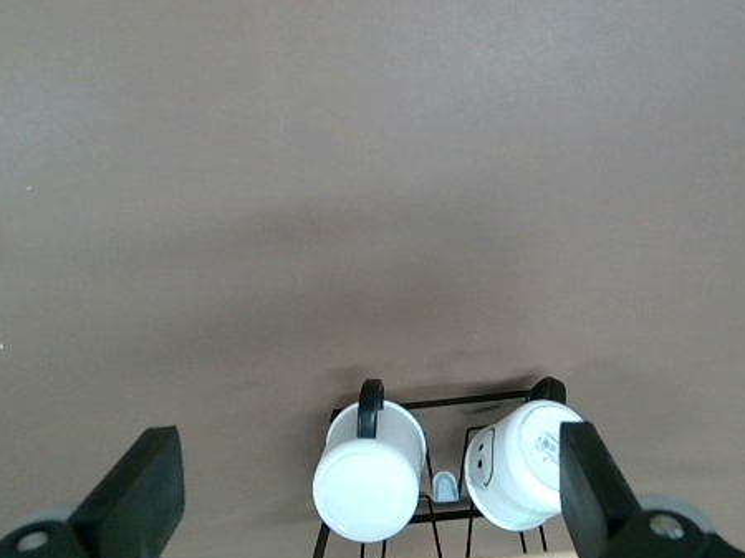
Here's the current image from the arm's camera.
Forward gap along the gripper's pointing direction between gripper tips and the mug rack at x=436, y=481? No need to be exact.
About 34 cm.
how much left or right till im lined up with the mug rack at x=436, y=481
No need to be exact.
Right: 3 cm.
